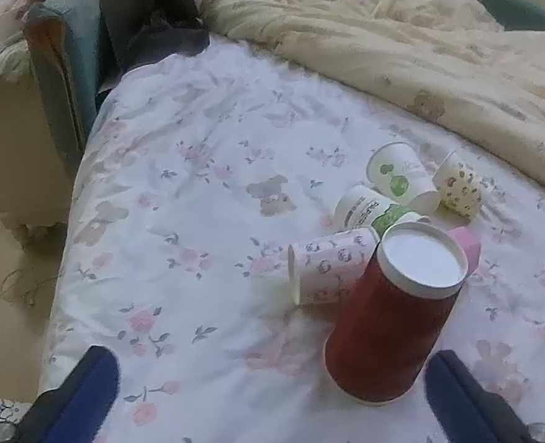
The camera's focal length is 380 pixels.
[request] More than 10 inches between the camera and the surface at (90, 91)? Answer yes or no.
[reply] yes
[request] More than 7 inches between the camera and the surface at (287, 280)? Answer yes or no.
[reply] yes
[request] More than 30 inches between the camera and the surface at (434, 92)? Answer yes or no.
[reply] no
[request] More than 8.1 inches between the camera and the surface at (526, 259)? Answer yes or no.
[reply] yes
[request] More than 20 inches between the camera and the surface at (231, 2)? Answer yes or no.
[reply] yes
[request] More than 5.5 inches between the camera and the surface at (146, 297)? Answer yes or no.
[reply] yes
